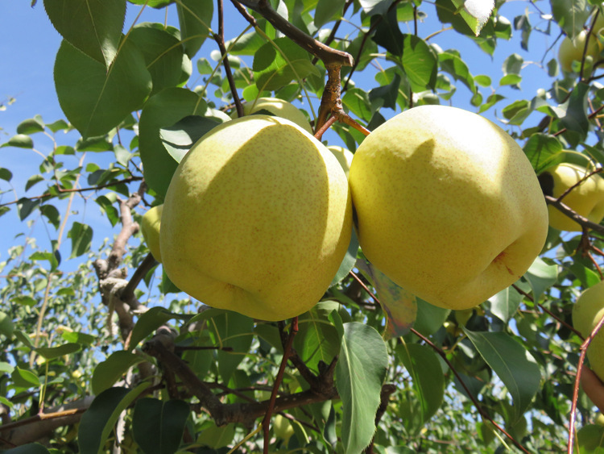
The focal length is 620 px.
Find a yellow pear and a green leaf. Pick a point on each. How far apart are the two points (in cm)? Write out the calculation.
Yellow pear: pixel (257, 219), depth ≈ 24.3 cm
Green leaf: pixel (152, 127), depth ≈ 33.8 cm
Gap in the image plane ≈ 8.2 cm
Depth gap = 33.8 - 24.3 = 9.5 cm
Distance = √(gap in the image plane² + depth gap²) = √(8.2² + 9.5²) = 12.5 cm
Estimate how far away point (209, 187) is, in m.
0.248
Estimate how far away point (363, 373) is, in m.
0.291
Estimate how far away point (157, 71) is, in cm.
38.3
